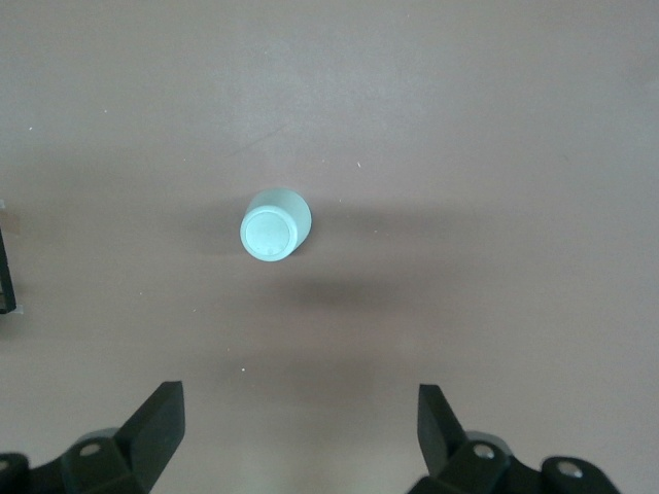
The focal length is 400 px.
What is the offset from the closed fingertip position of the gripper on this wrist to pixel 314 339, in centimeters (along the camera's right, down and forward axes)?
(-1.2, 5.6, 34.4)

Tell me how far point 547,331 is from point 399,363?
0.193 m

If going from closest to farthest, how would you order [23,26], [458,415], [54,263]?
1. [23,26]
2. [54,263]
3. [458,415]

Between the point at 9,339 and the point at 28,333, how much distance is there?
2.6 cm

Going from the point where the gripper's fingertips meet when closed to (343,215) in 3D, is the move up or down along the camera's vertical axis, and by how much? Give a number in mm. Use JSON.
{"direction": "up", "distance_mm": 98}

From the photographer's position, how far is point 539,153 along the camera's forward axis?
1.475ft

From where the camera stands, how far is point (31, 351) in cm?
51.3

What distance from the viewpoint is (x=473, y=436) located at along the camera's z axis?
1.726ft

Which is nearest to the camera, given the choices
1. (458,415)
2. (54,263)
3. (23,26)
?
(23,26)

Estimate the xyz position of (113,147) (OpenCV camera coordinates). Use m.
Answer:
(-0.247, -0.114, 0.448)

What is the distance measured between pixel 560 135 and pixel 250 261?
38.5 centimetres

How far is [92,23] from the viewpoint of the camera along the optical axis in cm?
41.6

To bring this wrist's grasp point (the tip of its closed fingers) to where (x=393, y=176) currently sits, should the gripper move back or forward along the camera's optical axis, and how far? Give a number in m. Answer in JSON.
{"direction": "forward", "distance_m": 0.292}

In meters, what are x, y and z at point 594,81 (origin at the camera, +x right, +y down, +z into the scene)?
(0.286, -0.182, 0.430)

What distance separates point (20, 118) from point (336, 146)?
1.161 ft

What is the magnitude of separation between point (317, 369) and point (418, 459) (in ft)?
0.655

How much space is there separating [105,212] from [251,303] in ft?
0.665

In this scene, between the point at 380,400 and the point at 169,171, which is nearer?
the point at 169,171

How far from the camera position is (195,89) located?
43.2 centimetres

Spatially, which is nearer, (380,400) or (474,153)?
(474,153)

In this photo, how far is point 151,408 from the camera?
0.129 metres

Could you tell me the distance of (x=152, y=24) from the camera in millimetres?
416

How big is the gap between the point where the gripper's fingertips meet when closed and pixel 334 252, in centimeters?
32.1

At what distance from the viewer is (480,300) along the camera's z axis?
495mm

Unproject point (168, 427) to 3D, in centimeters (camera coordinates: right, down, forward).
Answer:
(-5.6, 6.1, 13.6)

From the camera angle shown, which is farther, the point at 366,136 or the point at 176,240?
the point at 176,240

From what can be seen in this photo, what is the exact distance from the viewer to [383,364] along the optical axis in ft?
1.697
